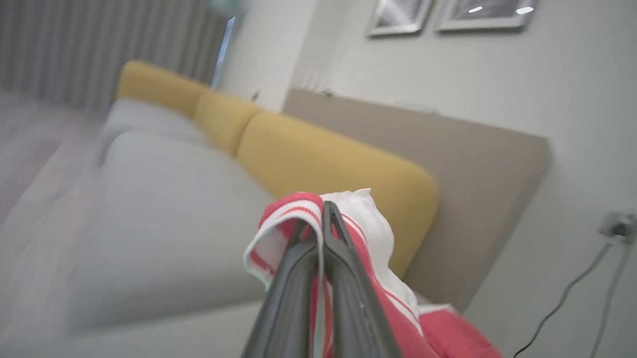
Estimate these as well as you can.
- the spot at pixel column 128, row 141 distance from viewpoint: 98.6 cm
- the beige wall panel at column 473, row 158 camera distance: 76.9 cm
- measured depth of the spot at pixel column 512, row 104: 89.8 cm
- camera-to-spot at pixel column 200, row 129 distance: 180.5 cm
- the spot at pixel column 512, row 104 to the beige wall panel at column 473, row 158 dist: 35.9 cm
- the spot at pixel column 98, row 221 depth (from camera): 48.5 cm
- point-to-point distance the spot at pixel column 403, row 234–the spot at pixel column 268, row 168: 62.0 cm
